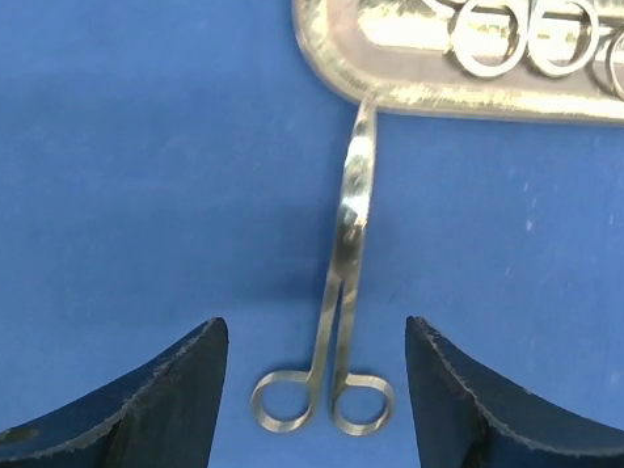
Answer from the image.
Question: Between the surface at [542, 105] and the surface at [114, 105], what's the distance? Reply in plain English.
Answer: distance from the surface at [542, 105] to the surface at [114, 105] is roughly 15.6 centimeters

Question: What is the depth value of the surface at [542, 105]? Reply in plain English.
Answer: By my estimate, the surface at [542, 105] is 18.7 centimeters from the camera.

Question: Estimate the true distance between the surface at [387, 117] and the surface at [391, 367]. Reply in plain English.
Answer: The direct distance between the surface at [387, 117] and the surface at [391, 367] works out to 10.0 centimeters.

